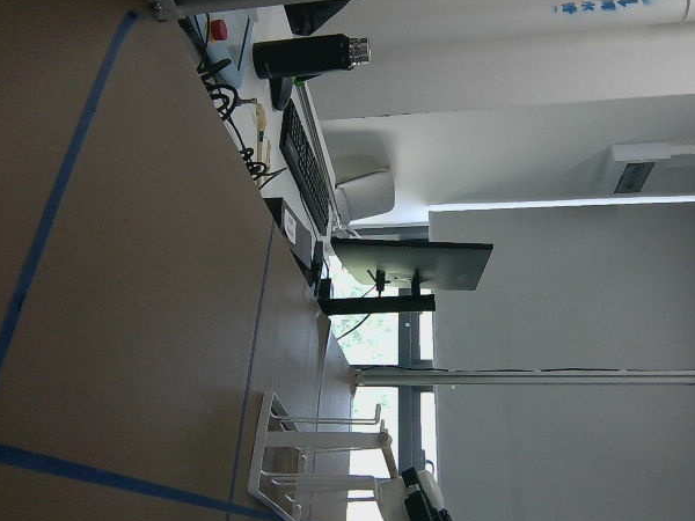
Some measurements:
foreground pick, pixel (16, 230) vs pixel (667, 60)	pixel (16, 230)
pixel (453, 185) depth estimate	279 centimetres
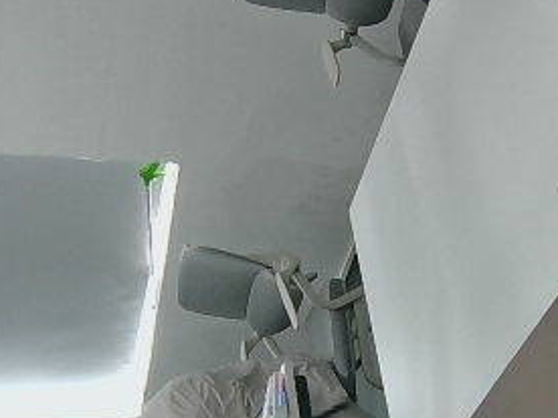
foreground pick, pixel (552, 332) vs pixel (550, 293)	pixel (552, 332)
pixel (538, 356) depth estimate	83 centimetres
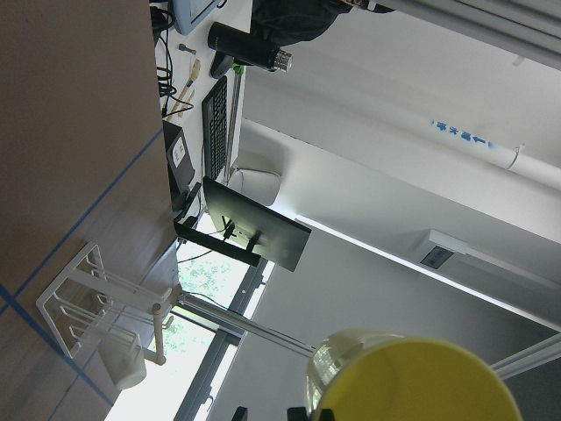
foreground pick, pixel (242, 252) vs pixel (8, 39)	pixel (8, 39)
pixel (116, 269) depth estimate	86 centimetres
